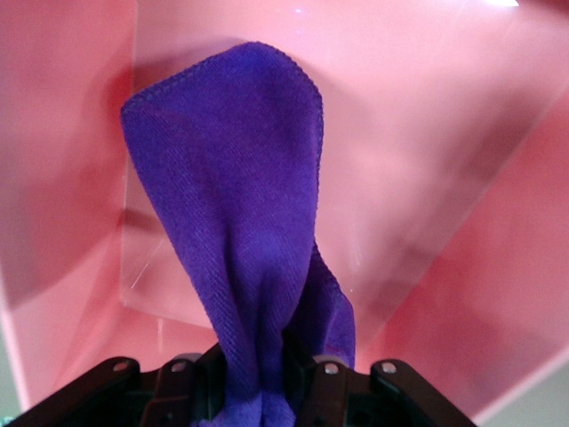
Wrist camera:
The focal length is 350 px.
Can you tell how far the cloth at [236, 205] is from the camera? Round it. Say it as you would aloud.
thirteen centimetres

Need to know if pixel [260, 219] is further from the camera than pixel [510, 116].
no

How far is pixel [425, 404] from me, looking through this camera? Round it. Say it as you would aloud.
nine centimetres

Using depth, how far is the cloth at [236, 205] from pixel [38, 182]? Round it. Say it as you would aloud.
nine centimetres

